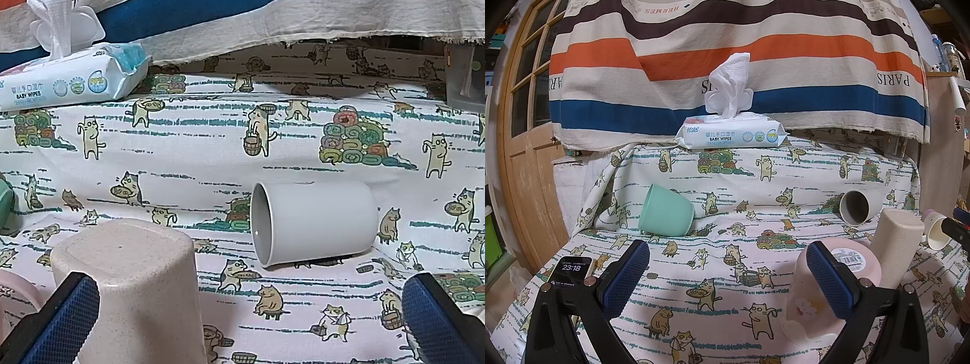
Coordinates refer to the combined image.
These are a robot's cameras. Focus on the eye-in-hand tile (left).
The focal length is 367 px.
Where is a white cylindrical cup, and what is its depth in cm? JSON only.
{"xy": [314, 223], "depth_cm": 32.4}
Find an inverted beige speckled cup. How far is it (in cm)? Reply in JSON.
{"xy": [137, 314], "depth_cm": 14.9}
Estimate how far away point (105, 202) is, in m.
0.428
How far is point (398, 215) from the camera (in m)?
0.399
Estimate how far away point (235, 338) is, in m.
0.252
